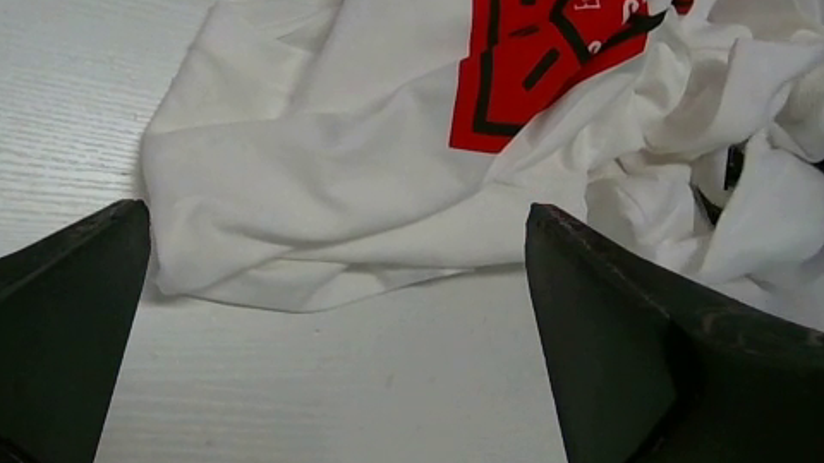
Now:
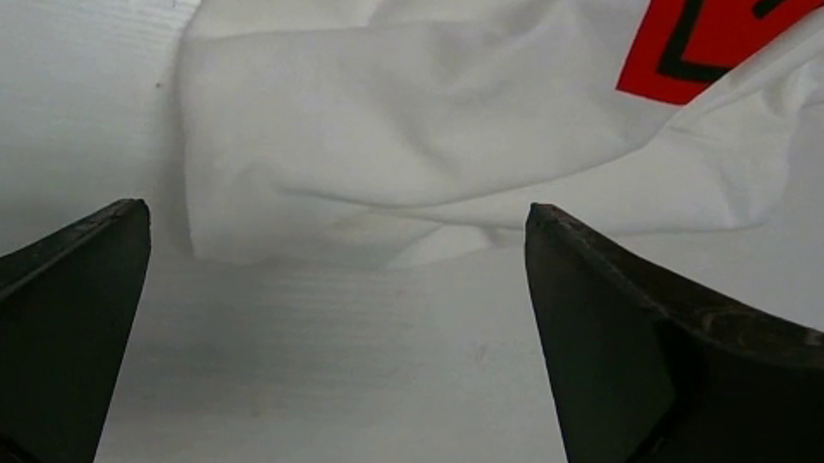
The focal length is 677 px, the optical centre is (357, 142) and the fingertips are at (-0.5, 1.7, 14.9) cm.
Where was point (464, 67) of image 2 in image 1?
[343, 135]
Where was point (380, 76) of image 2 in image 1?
[285, 148]
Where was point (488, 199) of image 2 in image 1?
[372, 239]
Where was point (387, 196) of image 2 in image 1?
[298, 232]
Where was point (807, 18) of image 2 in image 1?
[567, 96]
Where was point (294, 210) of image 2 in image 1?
[231, 245]
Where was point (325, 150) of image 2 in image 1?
[251, 198]
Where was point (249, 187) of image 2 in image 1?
[198, 226]
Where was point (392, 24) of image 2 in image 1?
[290, 115]
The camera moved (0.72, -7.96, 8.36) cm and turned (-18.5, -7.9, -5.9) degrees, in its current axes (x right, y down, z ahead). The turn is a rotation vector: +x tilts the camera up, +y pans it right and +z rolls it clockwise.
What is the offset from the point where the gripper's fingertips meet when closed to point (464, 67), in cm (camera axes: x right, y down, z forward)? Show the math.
Same point in image 1: (343, 135)
Lens distortion: small
Without the rotation = (343, 135) rotated by (18.5, 7.9, 5.9) degrees = (452, -90)
Disparity in y = -90 - 67 = -157 px
Pixels from centre = -90 - 142 = -232 px
Depth = (focal length * move down - pixels from centre * move ahead) / disparity = (677 * (-7.96) - (-232) * 8.36) / (-157) = (-5388.92 - (-1939.52)) / (-157) = -3449.4 / (-157) = 22.0 cm
Right of the camera = (x - centre x) * depth / focal length = (464 - 357) * 22.0 / 677 = 3.5 cm
Down from the camera = (y - centre y) * depth / focal length = (67 - 142) * 22.0 / 677 = -2.4 cm
Offset = (right, down, depth) - fingertips = (3.5, -2.4, 22.0) - (-0.5, 1.7, 14.9) = (4.0, -4.1, 7.1) cm
Is that point where the fingertips would close? no
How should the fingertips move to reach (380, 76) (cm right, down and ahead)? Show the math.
Same point in image 1: (285, 148)
Lens distortion: small
Without the rotation = (285, 148) rotated by (18.5, 7.9, 5.9) degrees = (389, -80)
Disparity in y = -80 - 76 = -156 px
Pixels from centre = -80 - 142 = -222 px
Depth = (focal length * move down - pixels from centre * move ahead) / disparity = (677 * (-7.96) - (-222) * 8.36) / (-156) = (-5388.92 - (-1855.92)) / (-156) = -3533 / (-156) = 22.6 cm
Right of the camera = (x - centre x) * depth / focal length = (380 - 357) * 22.6 / 677 = 0.8 cm
Down from the camera = (y - centre y) * depth / focal length = (76 - 142) * 22.6 / 677 = -2.2 cm
Offset = (right, down, depth) - fingertips = (0.8, -2.2, 22.6) - (-0.5, 1.7, 14.9) = (1.3, -3.9, 7.7) cm
Is that point where the fingertips would close? no
